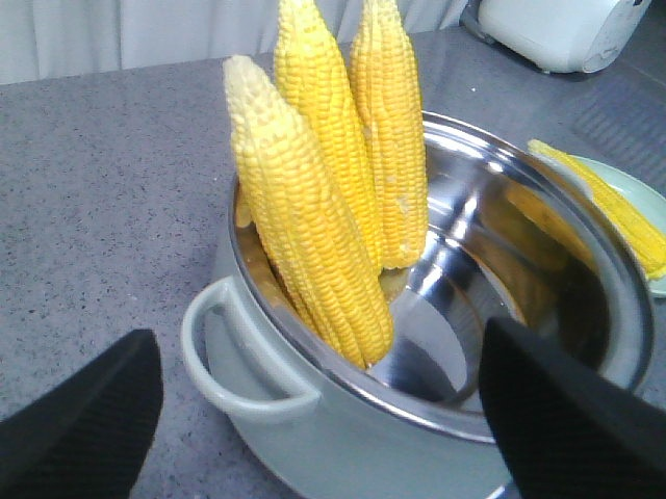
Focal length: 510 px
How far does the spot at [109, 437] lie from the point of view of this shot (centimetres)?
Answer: The camera is 9.3 centimeters from the spot at [109, 437].
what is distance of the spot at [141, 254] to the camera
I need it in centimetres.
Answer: Roughly 40.1 centimeters from the viewpoint.
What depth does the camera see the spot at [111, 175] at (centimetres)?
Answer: Depth: 45.6 centimeters.
